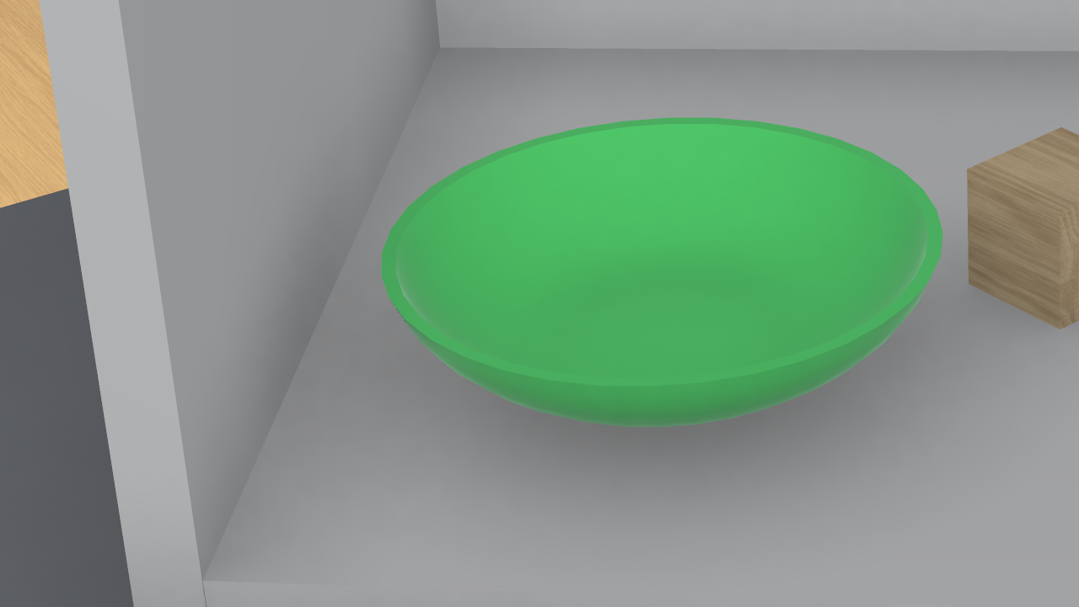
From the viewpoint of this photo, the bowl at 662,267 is 746 millimeters away.
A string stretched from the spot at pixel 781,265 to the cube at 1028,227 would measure 56 millimeters.
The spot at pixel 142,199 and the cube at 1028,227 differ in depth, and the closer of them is the spot at pixel 142,199.
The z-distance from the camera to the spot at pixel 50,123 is 2862 millimeters.
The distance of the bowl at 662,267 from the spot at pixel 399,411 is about 73 millimeters.
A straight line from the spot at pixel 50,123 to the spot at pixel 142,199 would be 2270 millimeters long.
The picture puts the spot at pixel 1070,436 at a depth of 683 millimeters.
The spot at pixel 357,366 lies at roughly 727 millimeters from the camera.
